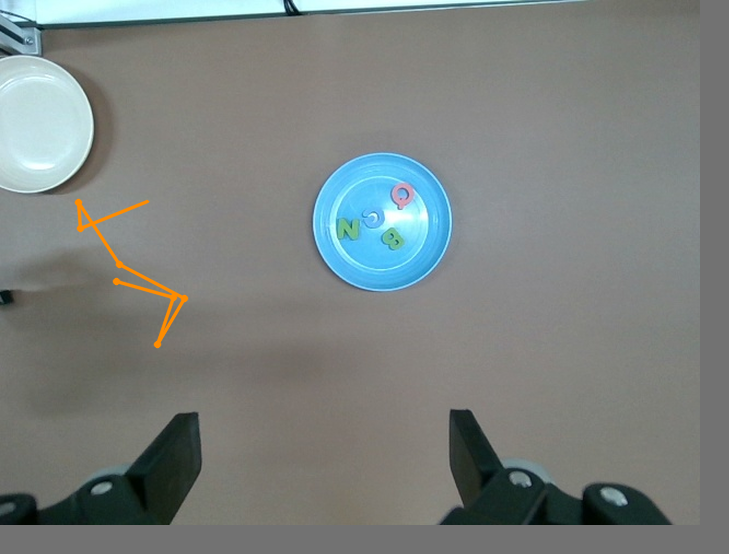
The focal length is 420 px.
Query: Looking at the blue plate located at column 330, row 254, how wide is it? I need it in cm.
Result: It measures about 20.0 centimeters.
